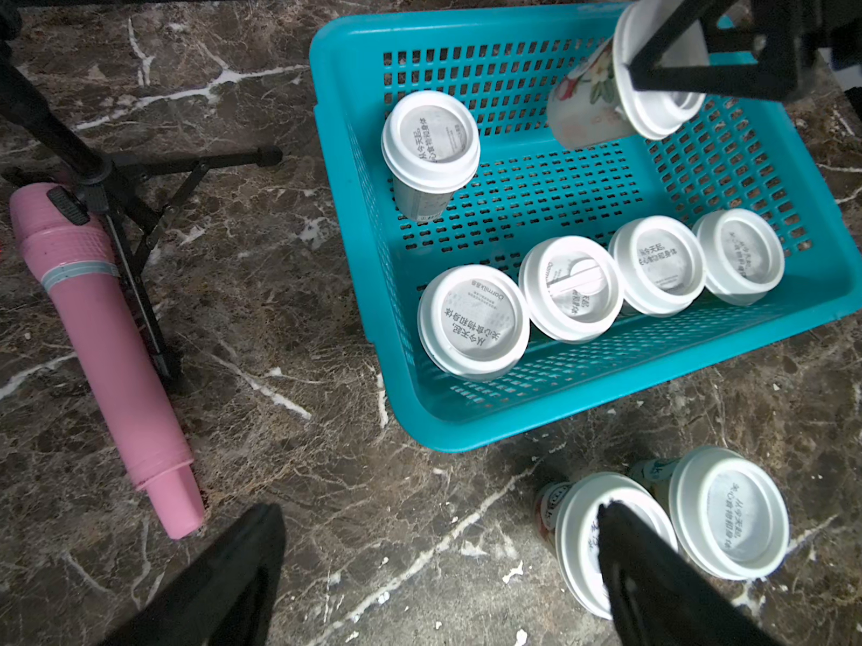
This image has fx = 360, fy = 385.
### The eighth cup @ (586,117): how far in front of the fingers, along the direction the hand points?
20.7cm

### Relative to my fingertips, how far to the side is the eighth cup @ (586,117)?
9.8cm right

### image from the wrist: is it up or down to get on the eighth cup @ (586,117)
up

